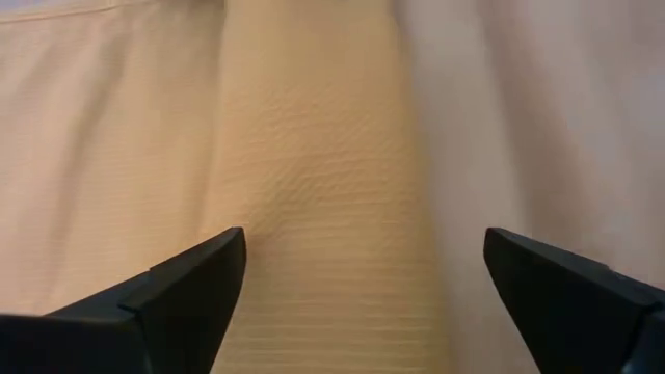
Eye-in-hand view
(1) how much further forward from the gripper tips to the cloth near (204, 115)
(Unit: mm)
Solution: 85
(2) Measure the sideways offset of the cloth near (204, 115) from the jaws. (Unit: mm) Use signs: + is right.
Solution: -80
(3) To point directly at the cloth near (204, 115), which way does the arm need to shift in the wrist camera view, upward or downward?
Solution: up
